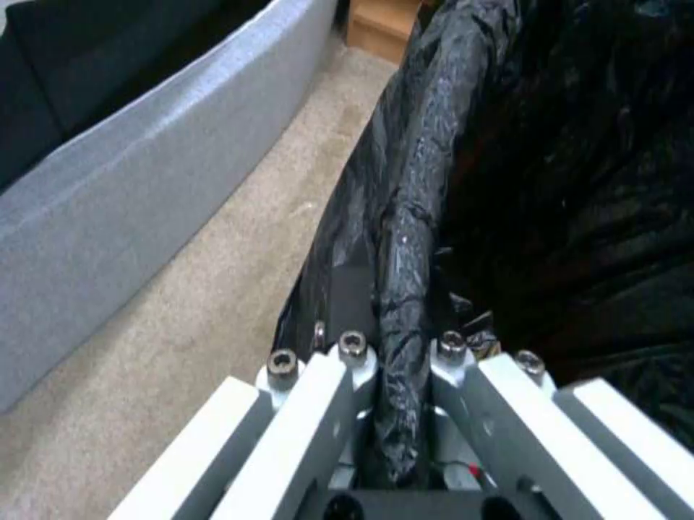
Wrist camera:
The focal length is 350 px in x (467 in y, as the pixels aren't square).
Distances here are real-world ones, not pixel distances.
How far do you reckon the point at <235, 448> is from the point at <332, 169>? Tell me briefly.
Around 624 millimeters, point to point.
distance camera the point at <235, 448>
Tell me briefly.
71 millimeters.
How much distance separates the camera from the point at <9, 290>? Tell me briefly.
I'd say 344 millimeters.
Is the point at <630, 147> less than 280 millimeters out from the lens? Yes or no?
yes
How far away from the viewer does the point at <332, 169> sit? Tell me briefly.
It's 674 millimeters away.
